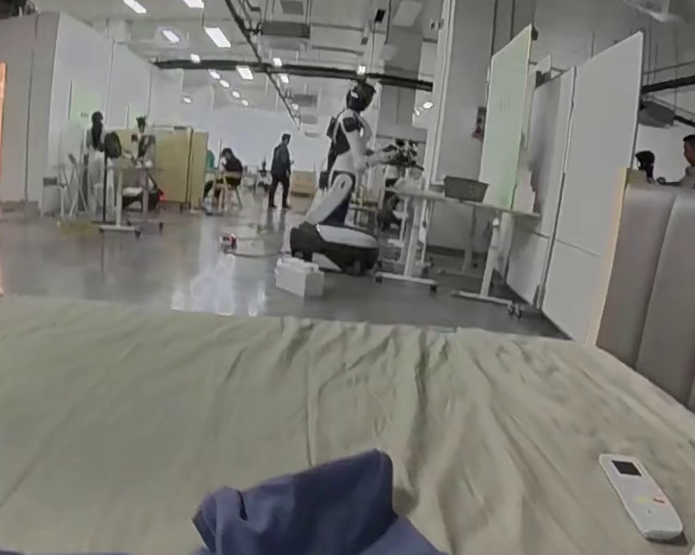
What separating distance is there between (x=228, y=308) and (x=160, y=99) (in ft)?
17.443

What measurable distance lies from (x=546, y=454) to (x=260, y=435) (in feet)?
1.034

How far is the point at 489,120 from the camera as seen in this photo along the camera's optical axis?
4337mm

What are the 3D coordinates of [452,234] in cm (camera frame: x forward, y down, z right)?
(544.8, -47.3, 111.9)

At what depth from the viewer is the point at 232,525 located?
1.000 feet

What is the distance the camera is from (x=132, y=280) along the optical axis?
3.281 metres

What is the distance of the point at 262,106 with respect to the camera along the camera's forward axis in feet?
22.905

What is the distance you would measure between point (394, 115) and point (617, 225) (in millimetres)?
6363

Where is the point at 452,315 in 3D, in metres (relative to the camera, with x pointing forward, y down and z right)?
(3.217, 0.232, 0.666)

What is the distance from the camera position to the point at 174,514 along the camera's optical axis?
1.133 feet

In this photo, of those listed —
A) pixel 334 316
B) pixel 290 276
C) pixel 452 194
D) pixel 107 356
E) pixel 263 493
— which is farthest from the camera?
pixel 452 194

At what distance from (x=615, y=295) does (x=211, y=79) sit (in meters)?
7.053

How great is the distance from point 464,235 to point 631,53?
325.2cm

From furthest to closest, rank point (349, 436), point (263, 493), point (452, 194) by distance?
point (452, 194), point (349, 436), point (263, 493)

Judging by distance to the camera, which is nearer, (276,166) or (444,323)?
(444,323)

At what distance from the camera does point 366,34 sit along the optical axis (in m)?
7.149

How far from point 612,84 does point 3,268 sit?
13.936ft

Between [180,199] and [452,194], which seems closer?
[452,194]

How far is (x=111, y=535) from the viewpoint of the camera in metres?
0.306

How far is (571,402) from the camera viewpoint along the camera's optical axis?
2.227 ft

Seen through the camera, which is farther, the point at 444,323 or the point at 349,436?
the point at 444,323

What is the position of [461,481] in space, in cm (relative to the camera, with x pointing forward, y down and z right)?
(44.7, 18.8, 11.0)

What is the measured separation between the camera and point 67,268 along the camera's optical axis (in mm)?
3513
